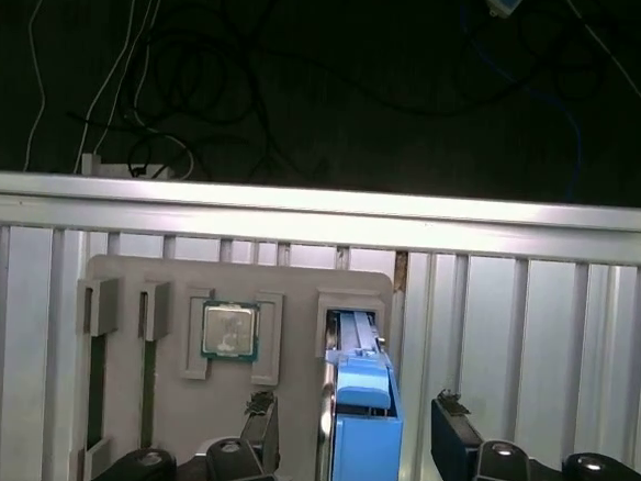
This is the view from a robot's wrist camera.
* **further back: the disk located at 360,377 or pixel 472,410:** Pixel 472,410.
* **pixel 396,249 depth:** 29 cm.
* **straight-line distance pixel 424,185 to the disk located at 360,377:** 102 cm.
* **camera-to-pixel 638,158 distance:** 109 cm.
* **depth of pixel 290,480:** 29 cm.
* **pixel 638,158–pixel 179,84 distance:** 119 cm.
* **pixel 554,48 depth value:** 108 cm.
